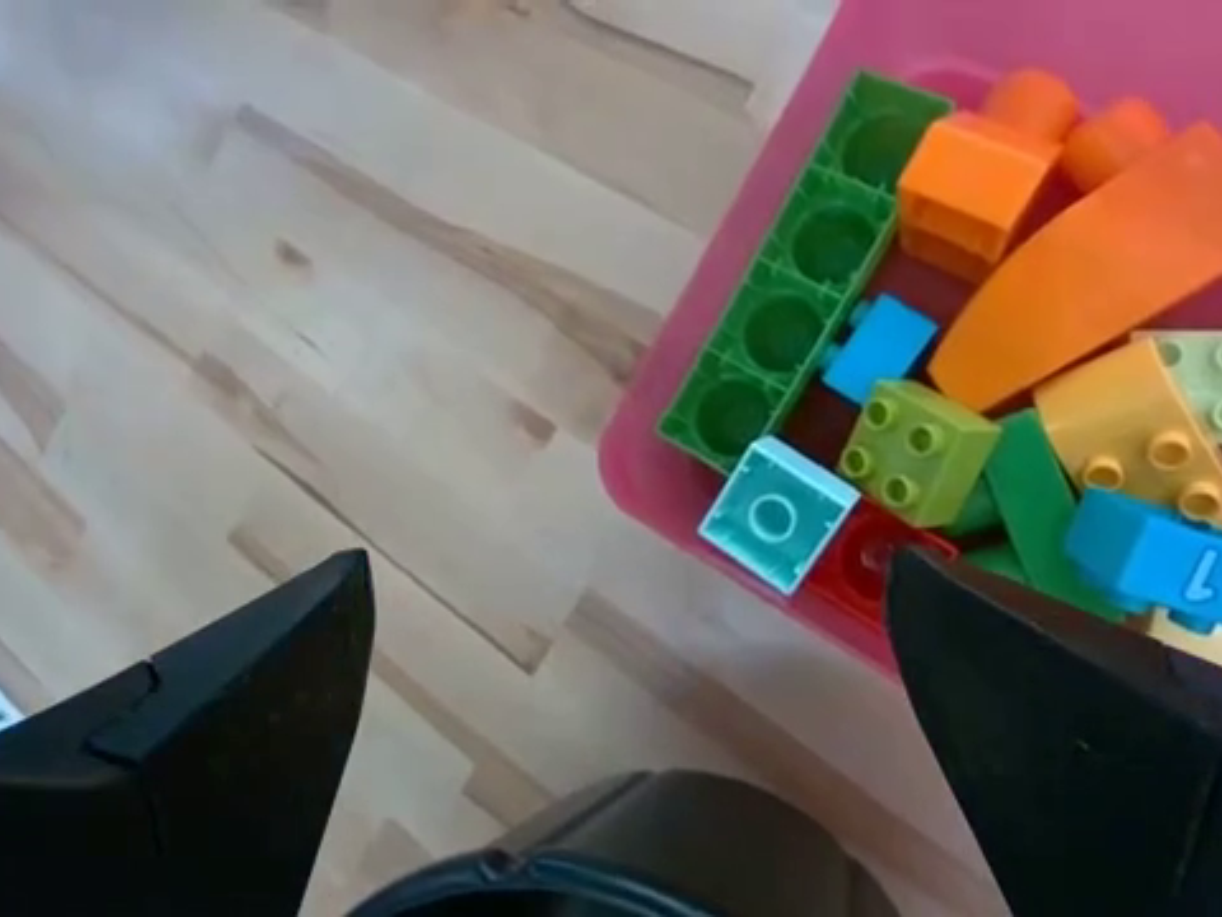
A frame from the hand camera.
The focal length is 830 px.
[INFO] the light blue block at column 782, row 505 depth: 232 mm.
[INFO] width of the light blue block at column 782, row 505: 31 mm.
